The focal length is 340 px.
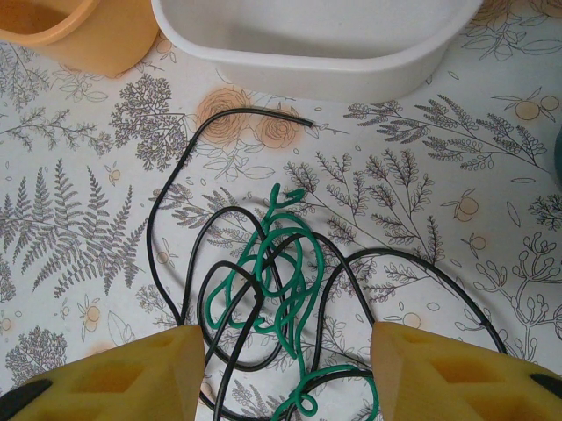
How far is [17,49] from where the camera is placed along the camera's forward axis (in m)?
0.29

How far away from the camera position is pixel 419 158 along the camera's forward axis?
7.64 inches

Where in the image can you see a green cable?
(285, 263)

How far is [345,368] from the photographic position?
182 millimetres

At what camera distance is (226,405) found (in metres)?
0.20

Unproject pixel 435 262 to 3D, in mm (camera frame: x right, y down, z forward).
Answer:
(83, 28, 185)

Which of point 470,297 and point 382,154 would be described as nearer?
point 470,297

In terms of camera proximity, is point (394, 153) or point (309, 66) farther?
point (394, 153)

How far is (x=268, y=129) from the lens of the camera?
0.22 m

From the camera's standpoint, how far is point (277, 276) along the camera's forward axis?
19.2cm

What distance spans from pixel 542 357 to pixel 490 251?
0.06 metres

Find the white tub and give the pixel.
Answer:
[307, 53]

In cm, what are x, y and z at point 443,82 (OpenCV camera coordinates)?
(9.2, -7.4, 19.6)

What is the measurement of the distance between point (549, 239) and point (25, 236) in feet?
1.15

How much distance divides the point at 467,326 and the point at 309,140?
0.14m

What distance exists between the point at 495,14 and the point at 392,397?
21.5cm

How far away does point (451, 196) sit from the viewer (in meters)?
0.19

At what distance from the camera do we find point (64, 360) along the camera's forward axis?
0.24 m

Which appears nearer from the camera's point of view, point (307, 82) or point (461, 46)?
point (307, 82)
